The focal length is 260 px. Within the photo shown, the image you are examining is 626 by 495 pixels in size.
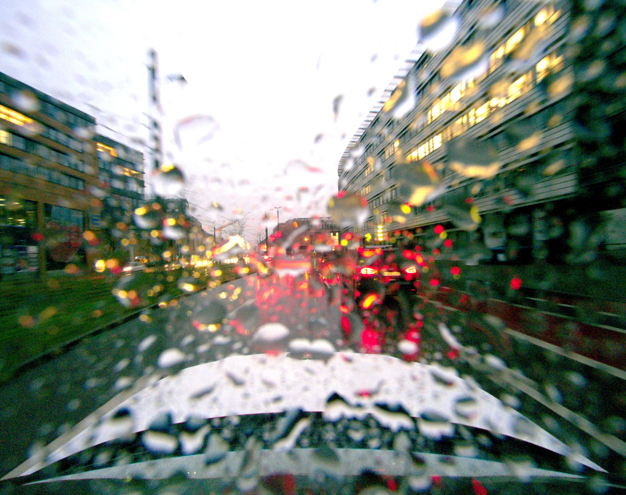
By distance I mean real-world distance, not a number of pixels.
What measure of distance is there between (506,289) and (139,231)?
1916 inches

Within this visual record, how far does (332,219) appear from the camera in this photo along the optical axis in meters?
79.3

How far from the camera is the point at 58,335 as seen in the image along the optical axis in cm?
480

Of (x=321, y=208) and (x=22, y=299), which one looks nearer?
(x=22, y=299)

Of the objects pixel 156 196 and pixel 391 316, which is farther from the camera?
pixel 156 196

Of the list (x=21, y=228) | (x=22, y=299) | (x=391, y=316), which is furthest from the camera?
(x=21, y=228)

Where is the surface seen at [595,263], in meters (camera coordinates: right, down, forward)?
(18.06, 1.05, 17.34)

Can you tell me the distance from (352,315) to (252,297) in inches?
153

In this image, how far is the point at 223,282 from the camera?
47.3ft

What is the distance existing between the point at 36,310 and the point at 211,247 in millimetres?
50168

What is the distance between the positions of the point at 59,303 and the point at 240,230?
1488cm

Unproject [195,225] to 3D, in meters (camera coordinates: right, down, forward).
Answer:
(-6.12, -1.14, 13.35)

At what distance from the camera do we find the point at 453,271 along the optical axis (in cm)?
1808

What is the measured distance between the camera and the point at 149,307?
7.35m

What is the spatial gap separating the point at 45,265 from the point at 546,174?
187 feet

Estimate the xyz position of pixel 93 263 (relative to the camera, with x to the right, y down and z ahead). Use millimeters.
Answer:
(-38210, 2743, 43904)

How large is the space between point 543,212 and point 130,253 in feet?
220

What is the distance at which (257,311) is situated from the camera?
7.22 meters

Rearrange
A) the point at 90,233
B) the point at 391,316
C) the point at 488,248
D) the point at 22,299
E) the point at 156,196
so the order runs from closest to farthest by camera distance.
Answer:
the point at 391,316 < the point at 156,196 < the point at 22,299 < the point at 488,248 < the point at 90,233

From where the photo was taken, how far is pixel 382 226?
37180mm

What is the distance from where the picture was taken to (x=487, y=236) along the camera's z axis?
24.7 m

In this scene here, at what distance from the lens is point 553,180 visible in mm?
17804

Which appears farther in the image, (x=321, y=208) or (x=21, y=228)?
(x=321, y=208)
